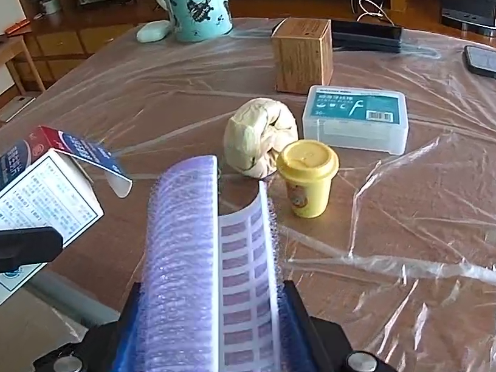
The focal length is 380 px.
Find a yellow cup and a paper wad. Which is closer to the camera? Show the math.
Yellow cup: at (306, 176), depth ≈ 20.4 cm
Paper wad: at (260, 136), depth ≈ 23.6 cm
Compare the depths: 20.4 < 23.6
Closer: yellow cup
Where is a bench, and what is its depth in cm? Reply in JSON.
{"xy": [445, 221], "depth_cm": 20.7}
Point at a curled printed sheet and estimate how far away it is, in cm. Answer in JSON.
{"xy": [248, 276], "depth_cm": 10.0}
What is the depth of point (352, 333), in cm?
17.5
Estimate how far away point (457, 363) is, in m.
0.147
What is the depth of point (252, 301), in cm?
9.5
